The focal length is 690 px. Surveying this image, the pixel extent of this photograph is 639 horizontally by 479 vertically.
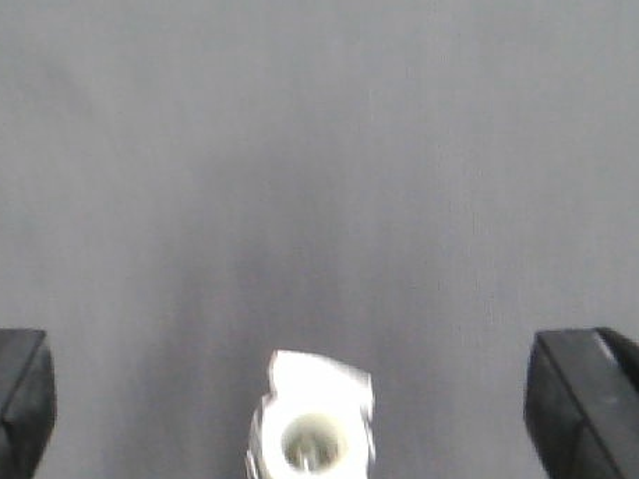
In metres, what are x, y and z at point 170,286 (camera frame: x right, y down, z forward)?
(-0.090, 0.029, 0.417)

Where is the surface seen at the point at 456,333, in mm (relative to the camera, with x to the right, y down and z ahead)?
(80, 54, 414)

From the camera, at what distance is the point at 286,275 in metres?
0.426

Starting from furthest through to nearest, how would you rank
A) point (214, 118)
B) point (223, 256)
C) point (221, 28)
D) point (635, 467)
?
point (221, 28)
point (214, 118)
point (223, 256)
point (635, 467)

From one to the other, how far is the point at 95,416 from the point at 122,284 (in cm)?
7.8

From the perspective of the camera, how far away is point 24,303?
1.325 feet

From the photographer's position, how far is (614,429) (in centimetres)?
9.0

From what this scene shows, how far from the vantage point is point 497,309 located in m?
0.425

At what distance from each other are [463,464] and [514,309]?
0.327 feet

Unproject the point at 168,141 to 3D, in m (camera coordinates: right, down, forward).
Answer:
(-0.104, -0.067, 0.469)

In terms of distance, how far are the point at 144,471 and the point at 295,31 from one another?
336 mm

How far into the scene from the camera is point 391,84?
51.0 cm

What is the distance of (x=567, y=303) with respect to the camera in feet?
1.414

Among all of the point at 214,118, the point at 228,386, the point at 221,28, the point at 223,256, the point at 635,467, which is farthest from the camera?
the point at 221,28

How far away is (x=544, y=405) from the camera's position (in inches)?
4.20

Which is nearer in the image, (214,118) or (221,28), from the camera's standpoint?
(214,118)

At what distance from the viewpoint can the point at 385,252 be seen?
43.9 cm

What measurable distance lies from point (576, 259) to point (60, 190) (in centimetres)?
33.3

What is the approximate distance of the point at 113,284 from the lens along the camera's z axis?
415 millimetres

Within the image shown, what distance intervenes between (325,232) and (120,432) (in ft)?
0.553

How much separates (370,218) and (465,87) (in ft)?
0.462

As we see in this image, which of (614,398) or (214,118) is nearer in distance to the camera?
(614,398)

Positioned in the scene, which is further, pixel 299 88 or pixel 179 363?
pixel 299 88
